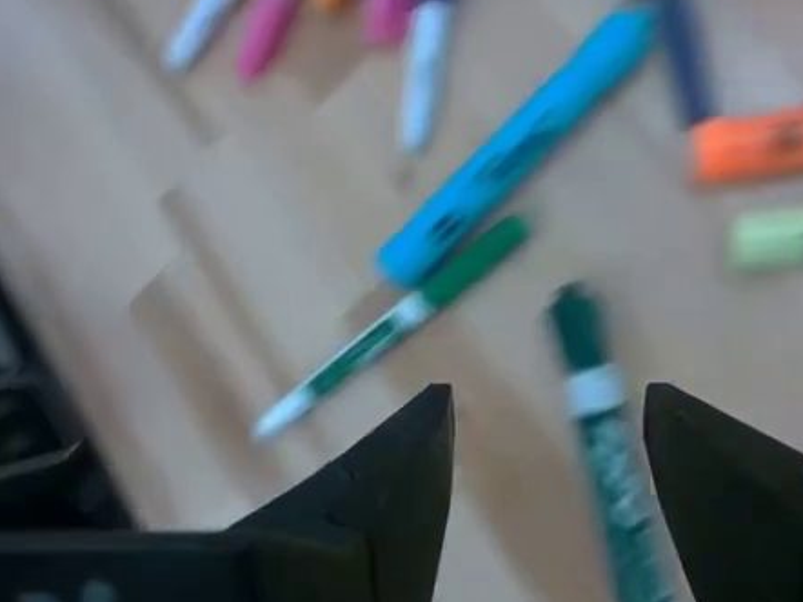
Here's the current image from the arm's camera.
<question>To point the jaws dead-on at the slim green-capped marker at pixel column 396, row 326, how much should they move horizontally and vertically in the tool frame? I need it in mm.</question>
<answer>left 46 millimetres; down 29 millimetres</answer>
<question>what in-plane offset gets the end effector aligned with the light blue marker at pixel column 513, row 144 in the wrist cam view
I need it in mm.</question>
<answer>left 4 millimetres; up 36 millimetres</answer>
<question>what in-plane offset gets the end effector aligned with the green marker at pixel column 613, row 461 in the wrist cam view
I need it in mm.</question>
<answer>right 27 millimetres; down 56 millimetres</answer>
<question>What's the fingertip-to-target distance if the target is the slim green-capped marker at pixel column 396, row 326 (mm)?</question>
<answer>117 millimetres</answer>
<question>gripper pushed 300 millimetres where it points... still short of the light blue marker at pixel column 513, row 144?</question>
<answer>nope</answer>
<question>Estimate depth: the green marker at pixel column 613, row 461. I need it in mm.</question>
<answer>185 millimetres</answer>
